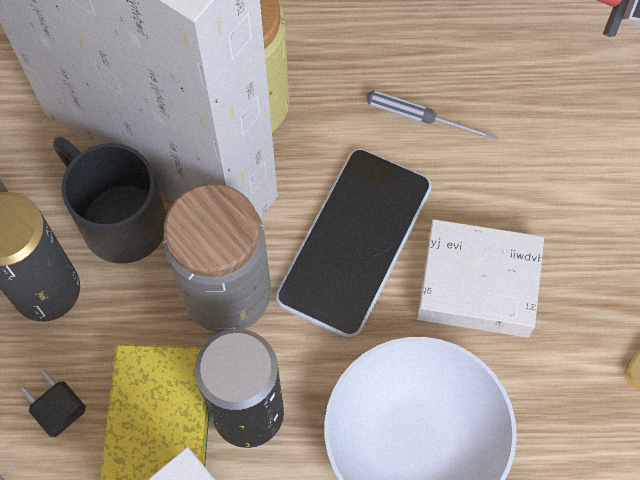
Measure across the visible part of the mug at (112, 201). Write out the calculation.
Actual size ≈ 9.6 cm
Edges: (94, 146), (133, 261)
Size in pixels = √((133 − 94)² + (261 − 146)²) = 121 px
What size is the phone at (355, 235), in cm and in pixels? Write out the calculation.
Actual size ≈ 14.7 cm
Edges: (313, 323), (392, 162)
Size in pixels = √((392 − 313)² + (323 − 162)²) = 179 px
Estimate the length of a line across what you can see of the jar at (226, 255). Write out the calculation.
Actual size ≈ 6.5 cm
Edges: (170, 264), (266, 250)
Size in pixels = √((266 − 170)² + (264 − 250)²) = 97 px
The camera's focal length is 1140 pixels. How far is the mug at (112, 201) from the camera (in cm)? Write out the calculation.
Depth = focal length × actual size / size in pixels = 1140 × 9.6 / 121 = 90.4 cm
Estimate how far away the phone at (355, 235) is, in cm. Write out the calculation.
Depth = focal length × actual size / size in pixels = 1140 × 14.7 / 179 = 93.6 cm
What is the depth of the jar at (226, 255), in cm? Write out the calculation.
Depth = focal length × actual size / size in pixels = 1140 × 6.5 / 97 = 76.4 cm
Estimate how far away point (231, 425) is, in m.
0.76
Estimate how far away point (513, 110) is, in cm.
93.7
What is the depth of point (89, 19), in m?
0.68
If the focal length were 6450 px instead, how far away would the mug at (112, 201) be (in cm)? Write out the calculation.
Depth = focal length × actual size / size in pixels = 6450 × 9.6 / 121 = 511.7 cm
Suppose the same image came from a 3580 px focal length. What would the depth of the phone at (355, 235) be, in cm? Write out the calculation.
Depth = focal length × actual size / size in pixels = 3580 × 14.7 / 179 = 294.0 cm
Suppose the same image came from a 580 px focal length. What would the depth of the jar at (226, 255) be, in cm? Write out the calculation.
Depth = focal length × actual size / size in pixels = 580 × 6.5 / 97 = 38.9 cm
